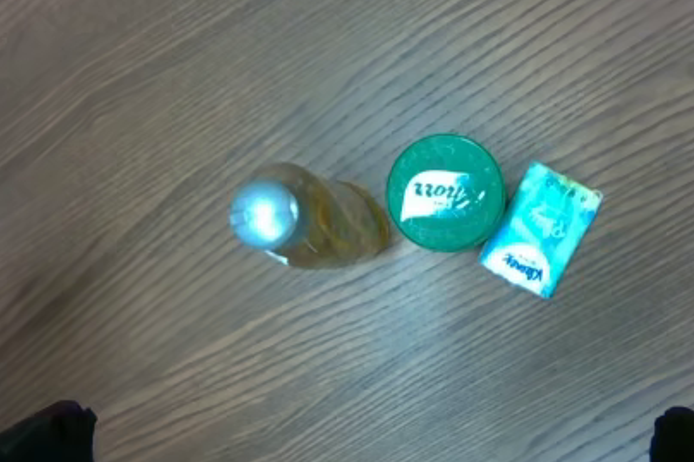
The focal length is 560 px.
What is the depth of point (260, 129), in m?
0.414
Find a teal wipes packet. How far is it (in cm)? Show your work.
Location: (531, 246)
Opposite edges: (511, 283), (568, 179)
Apparent size = √((568 − 511)² + (283 − 179)²) = 119 px
True size ≈ 7.4 cm
Depth = focal length × true size ÷ apparent size = 560 × 7.4 ÷ 119 = 34.8 cm
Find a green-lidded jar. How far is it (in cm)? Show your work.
Location: (447, 189)
Opposite edges: (387, 193), (504, 193)
Apparent size = 504 − 387 = 117 px
True size ≈ 6.3 cm
Depth = focal length × true size ÷ apparent size = 560 × 6.3 ÷ 117 = 30.2 cm
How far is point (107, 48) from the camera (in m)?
0.438
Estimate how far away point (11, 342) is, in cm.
45.1
